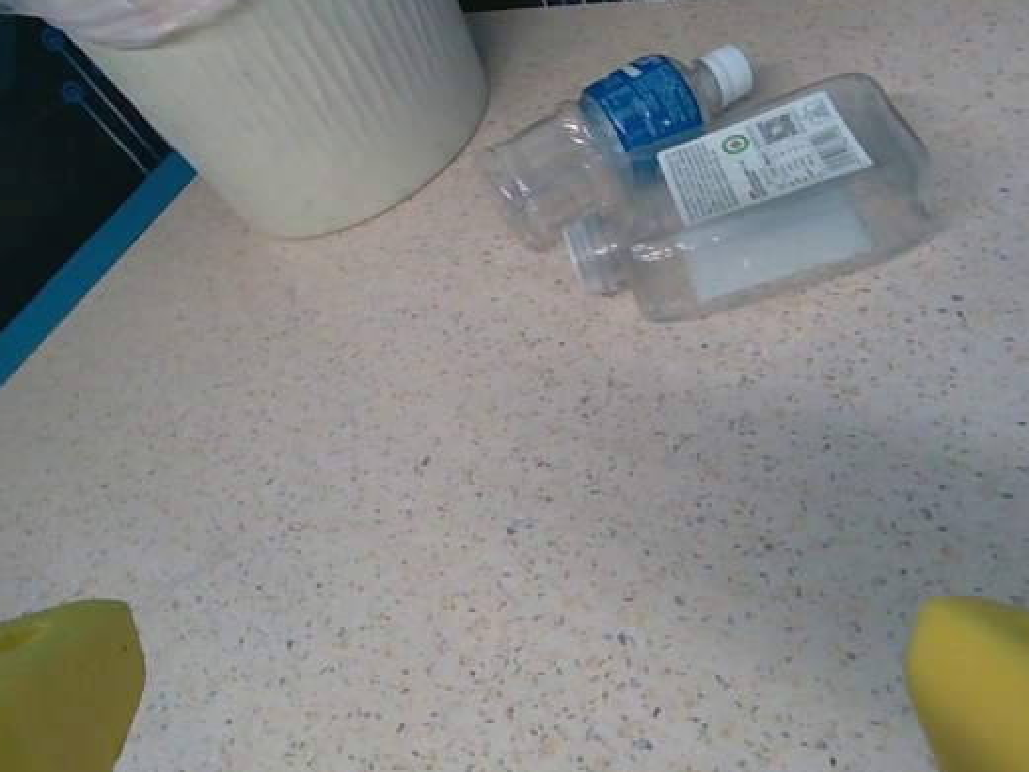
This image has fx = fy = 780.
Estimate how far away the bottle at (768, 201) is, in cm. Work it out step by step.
Real size: about 15.9 cm
Endpoints: (577, 272), (922, 145)
Apparent size = sqrt((922 - 577)^2 + (272 - 145)^2) = 368 px
Depth = focal length * real size / apparent size = 780 * 15.9 / 368 = 33.7 cm
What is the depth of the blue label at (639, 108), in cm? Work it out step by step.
Real size: about 4.3 cm
Endpoints: (612, 123), (685, 83)
Apparent size = sqrt((685 - 612)^2 + (123 - 83)^2) = 83 px
Depth = focal length * real size / apparent size = 780 * 4.3 / 83 = 40.4 cm
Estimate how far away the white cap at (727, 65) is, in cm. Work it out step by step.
Real size: about 3.0 cm
Endpoints: (718, 48), (743, 95)
Apparent size = sqrt((743 - 718)^2 + (95 - 48)^2) = 53 px
Depth = focal length * real size / apparent size = 780 * 3.0 / 53 = 44.2 cm
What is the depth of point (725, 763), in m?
0.261
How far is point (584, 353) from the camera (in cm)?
39.4
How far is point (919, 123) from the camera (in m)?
0.408
